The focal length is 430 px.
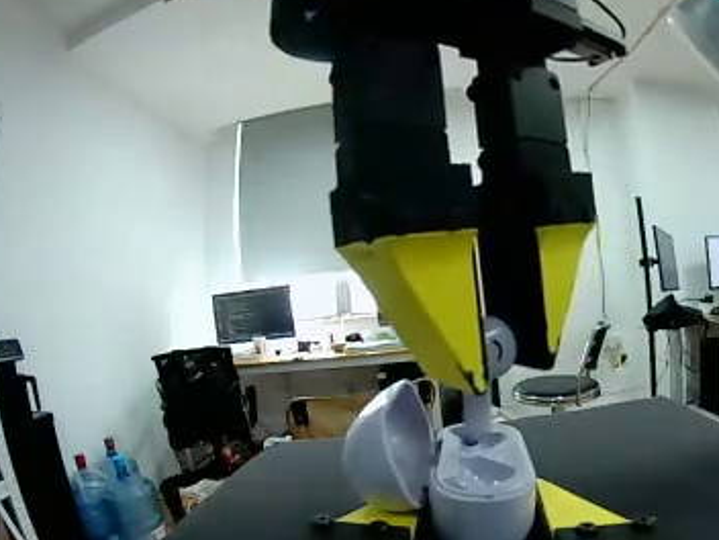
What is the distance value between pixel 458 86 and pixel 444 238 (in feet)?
10.558

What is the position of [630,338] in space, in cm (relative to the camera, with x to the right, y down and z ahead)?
(184.3, 45.0, 250.7)

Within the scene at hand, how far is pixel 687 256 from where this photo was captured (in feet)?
7.537

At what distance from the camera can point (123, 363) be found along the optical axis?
218.4 centimetres

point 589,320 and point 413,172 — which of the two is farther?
point 589,320

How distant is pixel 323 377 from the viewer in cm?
265.7

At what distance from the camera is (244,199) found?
10.461ft

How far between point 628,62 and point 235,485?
308.0 cm

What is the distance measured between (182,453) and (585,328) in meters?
2.768

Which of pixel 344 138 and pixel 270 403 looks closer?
pixel 344 138

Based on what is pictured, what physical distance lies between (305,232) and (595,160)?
7.018 ft

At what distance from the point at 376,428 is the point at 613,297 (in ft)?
9.885

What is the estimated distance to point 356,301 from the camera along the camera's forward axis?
292.4 centimetres

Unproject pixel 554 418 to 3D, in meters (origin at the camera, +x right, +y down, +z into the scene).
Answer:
(0.292, 0.227, 0.580)

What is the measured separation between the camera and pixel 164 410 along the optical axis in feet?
6.375

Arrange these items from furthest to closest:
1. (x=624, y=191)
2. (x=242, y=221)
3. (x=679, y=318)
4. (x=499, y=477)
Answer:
1. (x=242, y=221)
2. (x=624, y=191)
3. (x=679, y=318)
4. (x=499, y=477)

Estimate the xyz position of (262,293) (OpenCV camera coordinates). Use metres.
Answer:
(-0.649, 0.141, 2.811)

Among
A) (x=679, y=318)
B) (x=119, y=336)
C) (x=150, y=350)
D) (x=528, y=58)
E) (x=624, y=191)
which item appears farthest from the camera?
(x=624, y=191)

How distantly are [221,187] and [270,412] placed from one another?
171.4cm

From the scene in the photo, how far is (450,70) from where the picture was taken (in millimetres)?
2696

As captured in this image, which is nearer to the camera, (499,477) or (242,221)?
(499,477)

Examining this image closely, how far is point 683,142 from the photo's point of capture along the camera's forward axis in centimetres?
236.5

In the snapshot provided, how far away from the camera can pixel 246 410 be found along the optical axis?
2.124m
